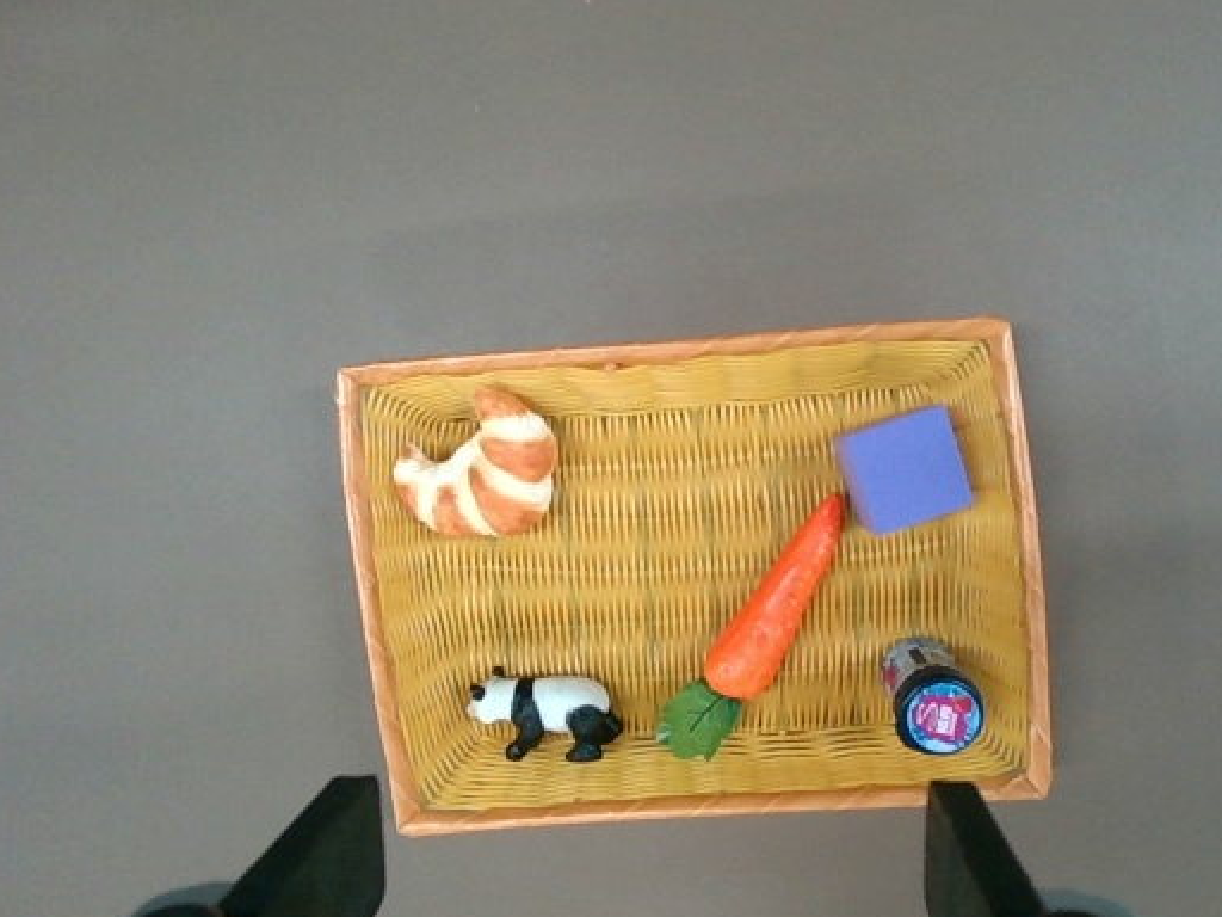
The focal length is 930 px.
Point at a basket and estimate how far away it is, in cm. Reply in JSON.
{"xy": [695, 440], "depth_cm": 59.9}
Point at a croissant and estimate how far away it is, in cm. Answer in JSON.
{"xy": [495, 485], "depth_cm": 55.6}
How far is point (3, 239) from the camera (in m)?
0.607
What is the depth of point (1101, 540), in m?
0.598
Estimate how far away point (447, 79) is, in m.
0.593
